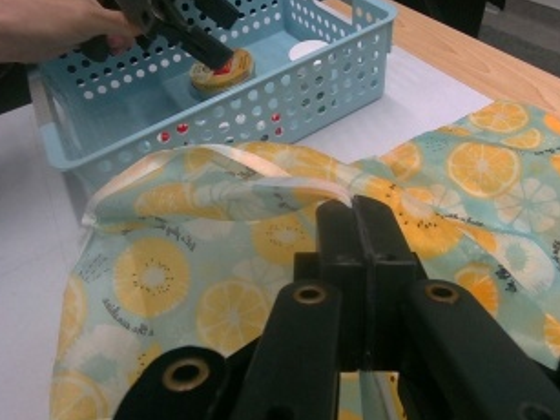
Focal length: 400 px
The depth of the spot at x=464, y=324 is 6.1 centimetres.
The distance between the lens and the spot at x=42, y=251 is 34.5 centimetres.
The vector from the spot at x=42, y=251 to the spot at x=267, y=366 has a length of 34.8 centimetres.
The estimated distance from the spot at x=464, y=324 to the spot at x=435, y=187 is 25.1 centimetres.
The z-distance from the camera to the spot at x=383, y=318 is 7.8 centimetres.
